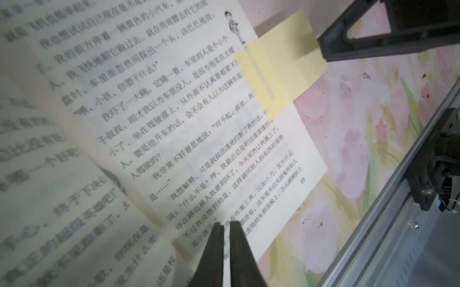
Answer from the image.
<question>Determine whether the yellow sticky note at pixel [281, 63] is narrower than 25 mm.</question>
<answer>no</answer>
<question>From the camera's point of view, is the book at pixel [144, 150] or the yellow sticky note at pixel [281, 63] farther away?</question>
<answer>The yellow sticky note is further away.</answer>
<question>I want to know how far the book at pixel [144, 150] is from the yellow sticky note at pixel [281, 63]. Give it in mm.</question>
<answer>The distance is about 112 mm.</answer>
